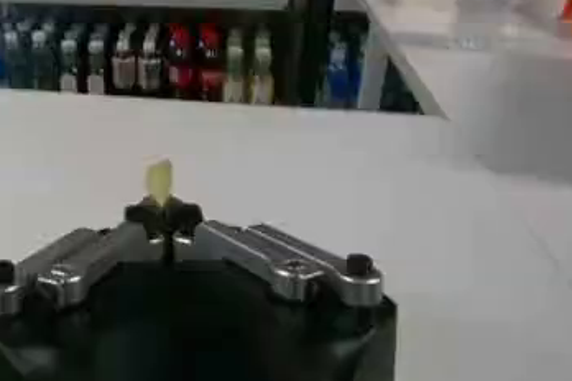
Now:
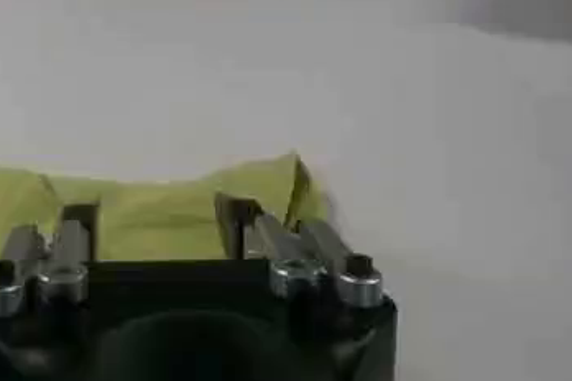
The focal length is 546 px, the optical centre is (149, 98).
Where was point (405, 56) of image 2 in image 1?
[407, 207]
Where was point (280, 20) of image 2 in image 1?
[273, 160]
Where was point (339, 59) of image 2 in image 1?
[336, 213]
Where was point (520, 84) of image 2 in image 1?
[536, 245]
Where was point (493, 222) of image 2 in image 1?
out of view
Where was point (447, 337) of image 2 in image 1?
out of view
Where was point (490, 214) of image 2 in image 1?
out of view
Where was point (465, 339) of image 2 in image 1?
out of view
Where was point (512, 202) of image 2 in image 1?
out of view
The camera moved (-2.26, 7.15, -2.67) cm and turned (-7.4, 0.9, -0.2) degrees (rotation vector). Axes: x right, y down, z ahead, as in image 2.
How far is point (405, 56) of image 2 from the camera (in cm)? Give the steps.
Match in image 1: (407, 207)
Lens distortion: small
Corrected for the turn = (407, 207) rotated by (7.4, -0.9, 0.2) degrees = (392, 135)
Shift in y = 135 - 56 = 79 px
Pixels from centre = 135 - 98 = 37 px
Depth = (focal length * move down - pixels from centre * move ahead) / shift = (546 * 7.15 - 37 * (-2.67)) / 79 = (3903.9 - (-98.79)) / 79 = 4002.69 / 79 = 50.7 cm
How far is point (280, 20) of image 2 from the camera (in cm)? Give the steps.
Match in image 1: (273, 160)
Lens distortion: small
Corrected for the turn = (273, 160) rotated by (7.4, -0.9, 0.2) degrees = (263, 90)
Shift in y = 90 - 20 = 70 px
Pixels from centre = 90 - 98 = -8 px
Depth = (focal length * move down - pixels from centre * move ahead) / shift = (546 * 7.15 - (-8) * (-2.67)) / 70 = (3903.9 - 21.36) / 70 = 3882.54 / 70 = 55.5 cm
